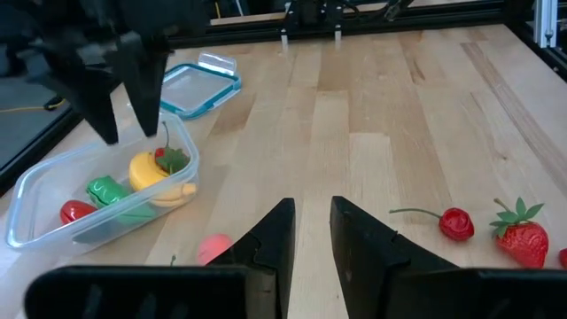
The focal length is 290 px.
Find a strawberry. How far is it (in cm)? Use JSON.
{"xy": [523, 240], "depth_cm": 20.9}
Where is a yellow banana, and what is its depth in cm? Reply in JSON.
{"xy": [146, 173], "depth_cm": 30.3}
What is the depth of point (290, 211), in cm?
9.2
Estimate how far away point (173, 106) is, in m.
0.443
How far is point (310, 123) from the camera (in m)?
0.383
